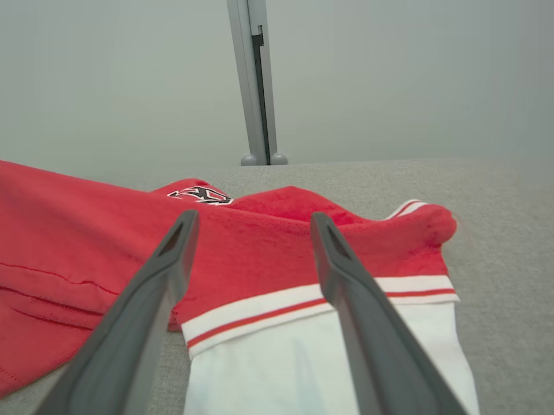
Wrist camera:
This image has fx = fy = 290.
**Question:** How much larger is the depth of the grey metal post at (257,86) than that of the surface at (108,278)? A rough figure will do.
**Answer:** The front-to-back separation from the surface at (108,278) back to the grey metal post at (257,86) is 40 centimetres.

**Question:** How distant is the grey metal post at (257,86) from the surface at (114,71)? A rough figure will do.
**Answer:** The vector from the surface at (114,71) to the grey metal post at (257,86) has a length of 31 centimetres.

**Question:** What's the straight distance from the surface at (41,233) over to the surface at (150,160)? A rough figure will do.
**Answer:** Between the surface at (41,233) and the surface at (150,160), the distance is 52 centimetres.

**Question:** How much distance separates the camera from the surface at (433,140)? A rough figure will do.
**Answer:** Relative to the camera, the surface at (433,140) sits at a depth of 59 centimetres.

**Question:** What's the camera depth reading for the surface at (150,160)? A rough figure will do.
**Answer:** Looking through the camera, the surface at (150,160) is about 68 centimetres away.

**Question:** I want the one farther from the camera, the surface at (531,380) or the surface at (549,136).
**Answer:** In this photo, of the surface at (531,380) and the surface at (549,136), the more distant one is the surface at (549,136).

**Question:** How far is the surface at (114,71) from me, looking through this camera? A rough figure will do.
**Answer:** Measured from the camera, the surface at (114,71) is 57 centimetres away.

